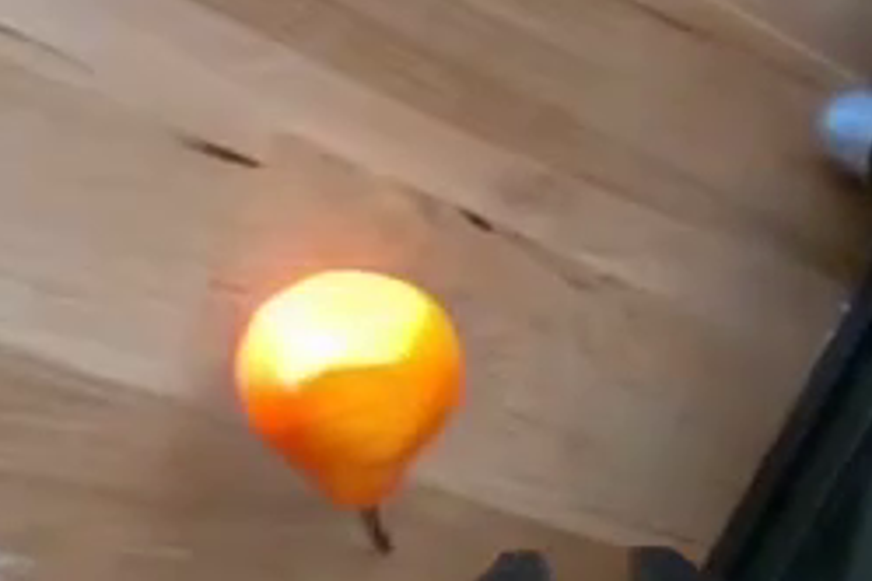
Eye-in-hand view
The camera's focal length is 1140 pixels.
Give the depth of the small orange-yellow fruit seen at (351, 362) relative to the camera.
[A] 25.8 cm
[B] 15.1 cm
B
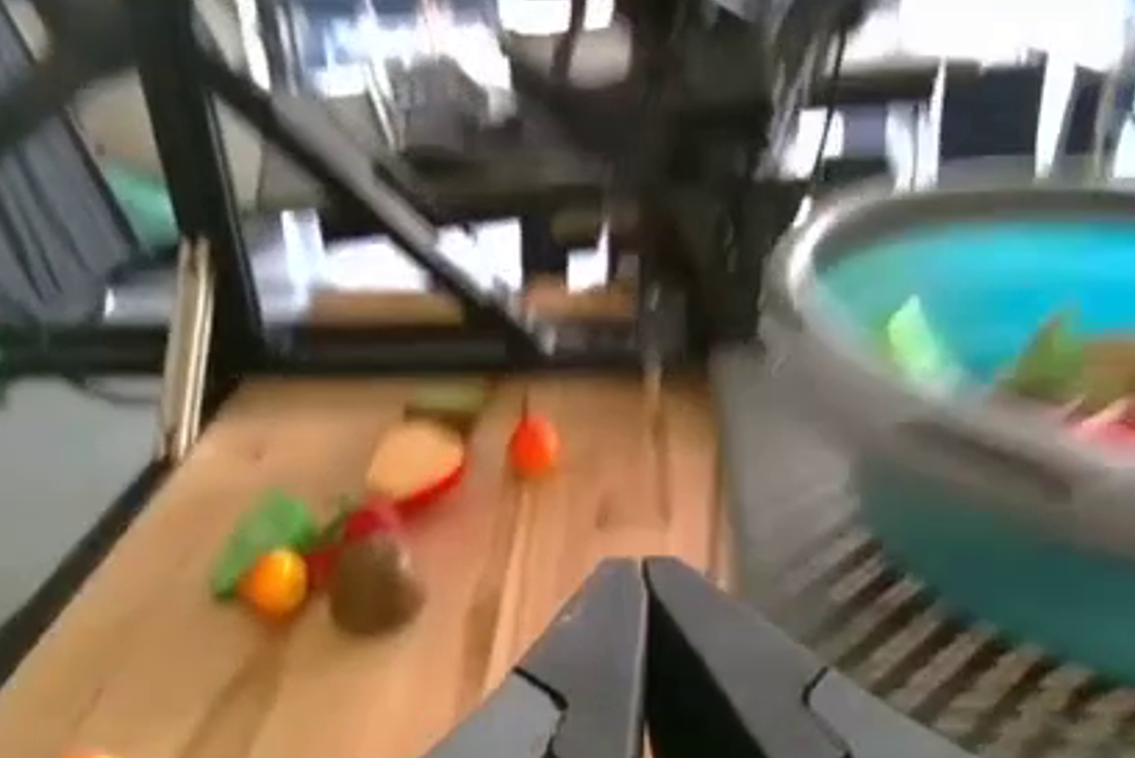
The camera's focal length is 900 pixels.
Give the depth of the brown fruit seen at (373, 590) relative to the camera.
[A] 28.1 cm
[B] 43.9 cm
B
